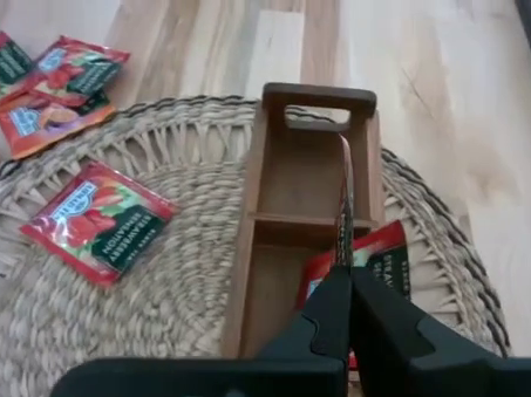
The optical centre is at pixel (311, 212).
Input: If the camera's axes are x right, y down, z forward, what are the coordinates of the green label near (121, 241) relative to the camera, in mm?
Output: (-120, 19, 239)
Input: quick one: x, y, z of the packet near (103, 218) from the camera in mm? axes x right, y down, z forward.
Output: (-135, 4, 246)
